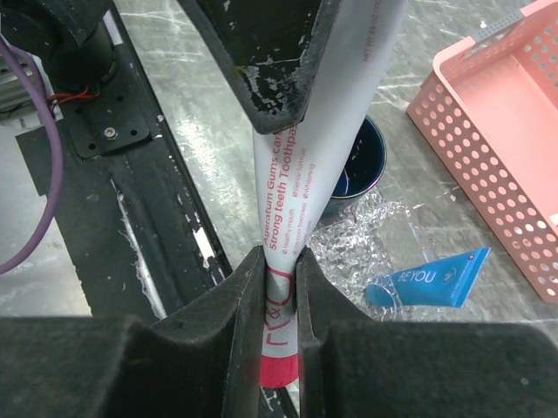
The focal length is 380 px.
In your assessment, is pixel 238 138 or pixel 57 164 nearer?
pixel 57 164

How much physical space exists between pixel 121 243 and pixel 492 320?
1.251 feet

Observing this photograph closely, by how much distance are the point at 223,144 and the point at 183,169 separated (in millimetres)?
49

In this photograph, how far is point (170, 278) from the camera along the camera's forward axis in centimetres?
35.5

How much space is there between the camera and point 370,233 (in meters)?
0.39

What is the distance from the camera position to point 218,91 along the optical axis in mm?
413

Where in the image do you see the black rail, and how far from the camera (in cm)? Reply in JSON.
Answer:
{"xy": [155, 226], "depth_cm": 36.5}

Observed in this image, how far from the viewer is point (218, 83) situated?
41.6cm

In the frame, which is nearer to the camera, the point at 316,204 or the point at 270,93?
the point at 270,93

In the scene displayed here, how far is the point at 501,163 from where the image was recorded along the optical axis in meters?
0.34

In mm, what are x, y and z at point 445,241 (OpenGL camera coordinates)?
(181, -36, -403)

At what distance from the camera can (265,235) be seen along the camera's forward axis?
12.7 centimetres

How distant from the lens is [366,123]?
0.33m

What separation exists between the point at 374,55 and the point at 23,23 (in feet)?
0.94

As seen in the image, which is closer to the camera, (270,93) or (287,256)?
(270,93)

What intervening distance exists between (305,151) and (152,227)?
28.3 centimetres

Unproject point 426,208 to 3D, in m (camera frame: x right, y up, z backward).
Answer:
(0.164, 0.000, -0.411)

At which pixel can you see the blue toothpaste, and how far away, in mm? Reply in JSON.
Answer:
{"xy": [430, 279], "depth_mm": 267}

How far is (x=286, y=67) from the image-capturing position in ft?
0.28
